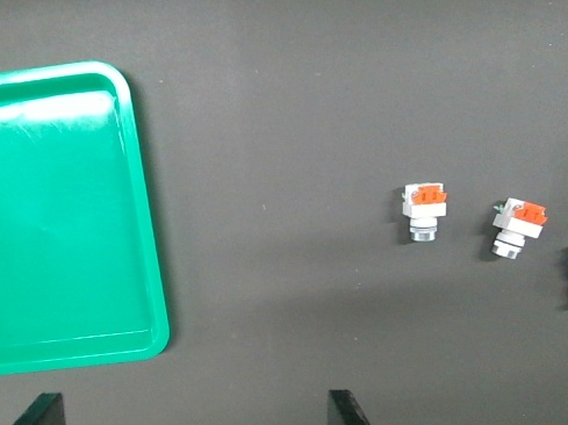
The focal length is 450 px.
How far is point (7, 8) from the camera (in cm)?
46.8
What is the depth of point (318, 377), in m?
0.56
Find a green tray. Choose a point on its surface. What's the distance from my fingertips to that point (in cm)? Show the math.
Where the fingertips would meet: pixel (198, 421), depth ~ 16.4 cm
Green tray: pixel (20, 167), depth ~ 50.5 cm
Forward = object depth - fingertip depth = 50.5 - 16.4 = 34.1 cm
Right of the fingertips ~ -22.2 cm
Down from the fingertips ~ -15.6 cm
Distance = sqrt(forward**2 + right**2 + down**2) = sqrt(34.1**2 + (-22.2)**2 + (-15.6)**2) = 43.6 cm
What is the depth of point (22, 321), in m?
0.55
